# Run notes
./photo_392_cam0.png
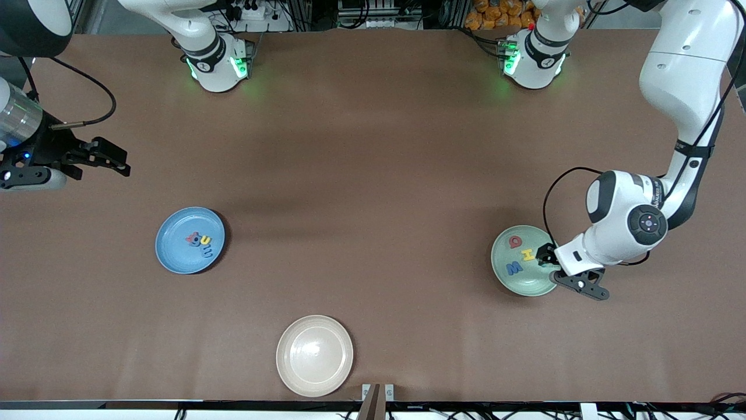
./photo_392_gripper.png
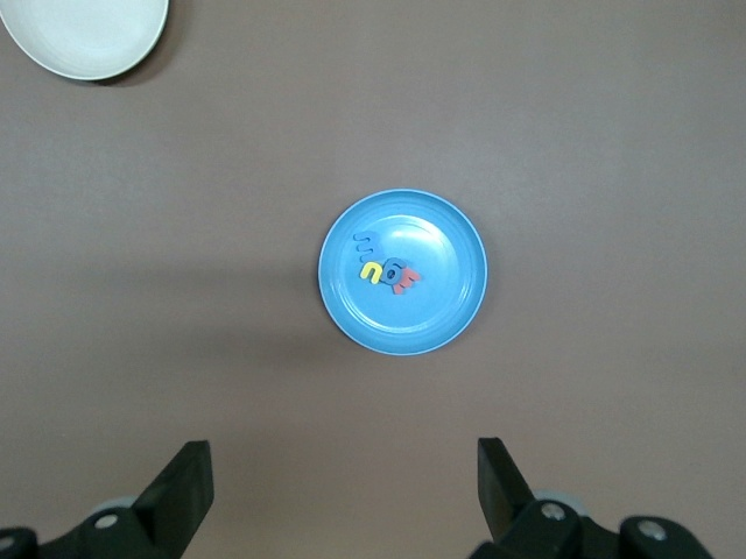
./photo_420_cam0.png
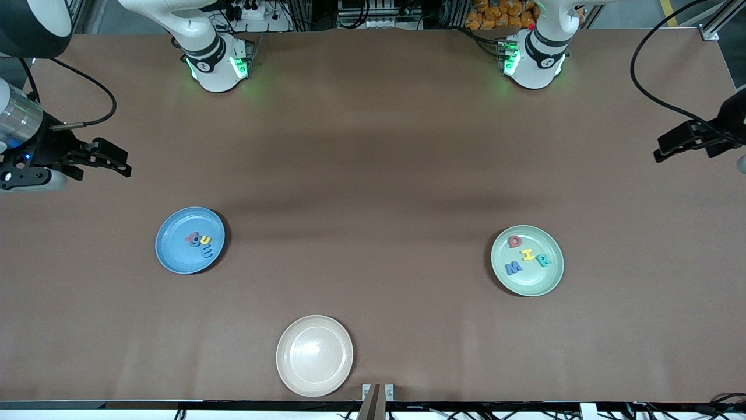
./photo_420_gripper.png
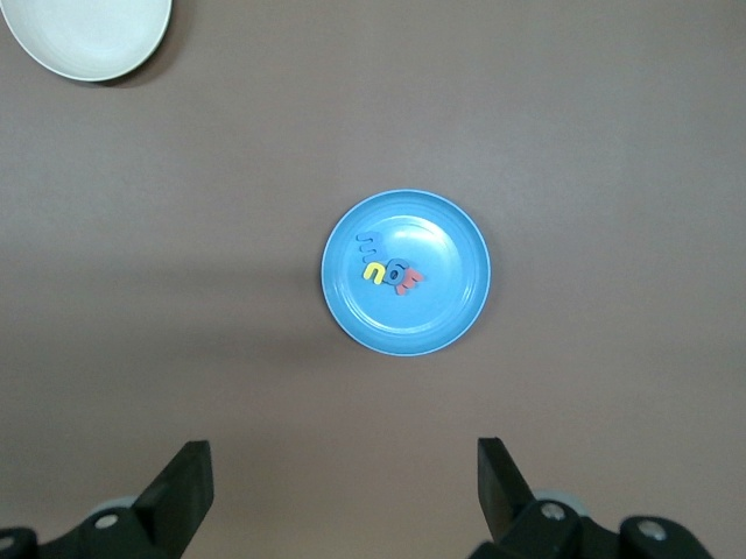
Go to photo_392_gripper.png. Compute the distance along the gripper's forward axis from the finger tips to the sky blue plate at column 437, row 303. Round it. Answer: 39 centimeters
